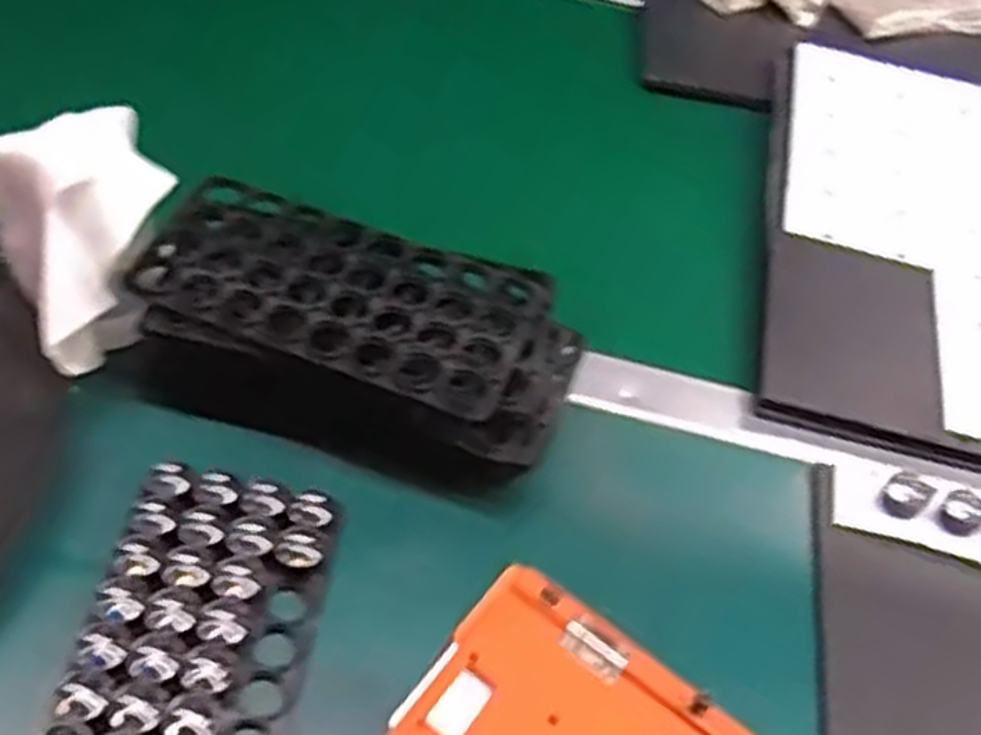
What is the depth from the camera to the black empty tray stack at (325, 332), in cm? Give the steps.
Edge pixels: (128, 269), (564, 402)
True span across the view ≈ 23.7 cm
Span in pixels = √((564 − 128)² + (402 − 269)²) = 456 px
Focal length ≈ 1050 px
Depth = focal length × true span / span in pixels = 1050 × 23.7 / 456 = 54.6 cm
